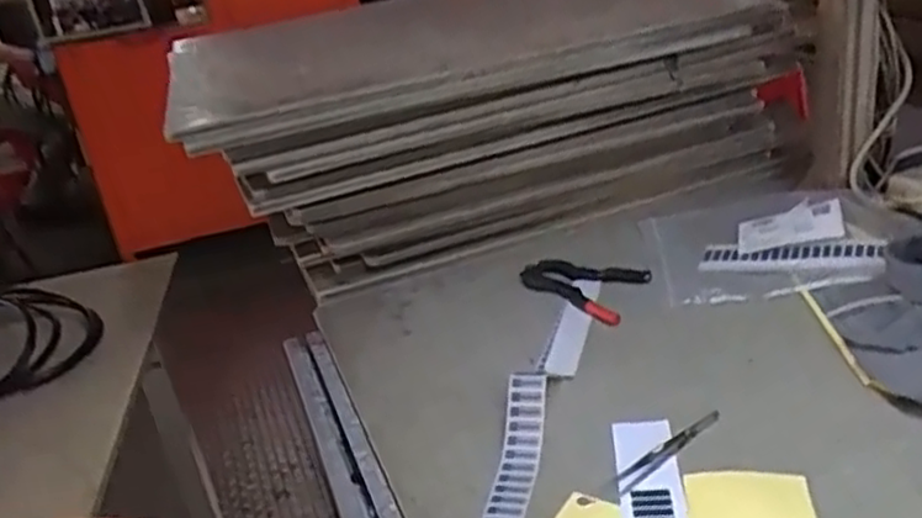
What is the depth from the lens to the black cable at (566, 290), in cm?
89.6
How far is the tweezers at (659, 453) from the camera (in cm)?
64.1
